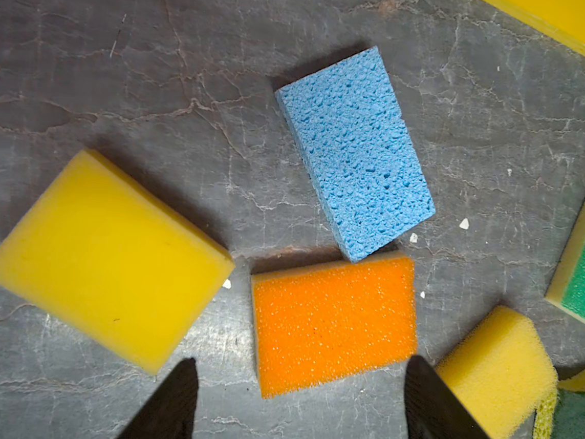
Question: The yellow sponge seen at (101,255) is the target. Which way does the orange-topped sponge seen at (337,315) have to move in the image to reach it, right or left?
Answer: left

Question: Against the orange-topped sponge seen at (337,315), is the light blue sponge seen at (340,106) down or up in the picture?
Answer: up

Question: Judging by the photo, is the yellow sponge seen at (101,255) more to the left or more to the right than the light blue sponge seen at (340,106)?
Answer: left

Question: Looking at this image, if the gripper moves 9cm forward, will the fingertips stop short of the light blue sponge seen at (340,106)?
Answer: yes

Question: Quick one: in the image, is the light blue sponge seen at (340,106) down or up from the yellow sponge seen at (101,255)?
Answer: up

